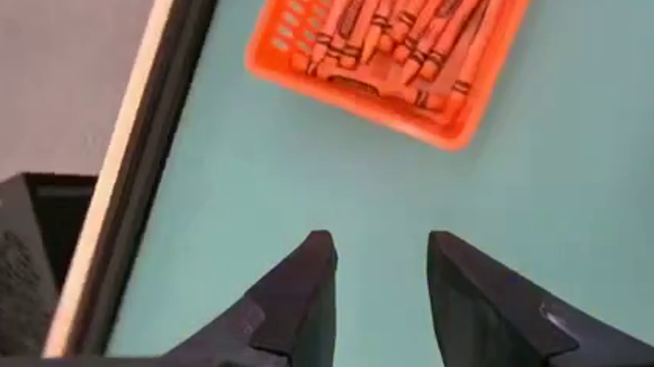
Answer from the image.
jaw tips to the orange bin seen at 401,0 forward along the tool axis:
8.2 inches
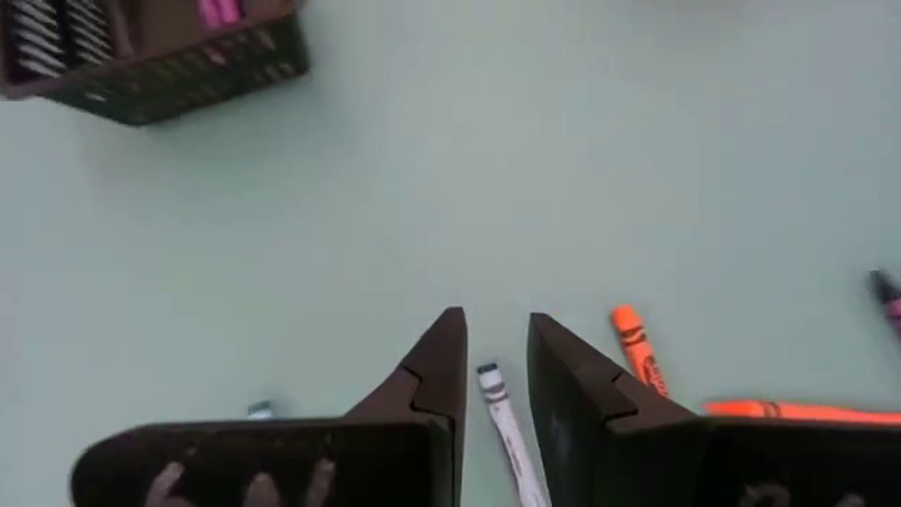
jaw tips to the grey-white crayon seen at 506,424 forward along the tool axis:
1.4 inches
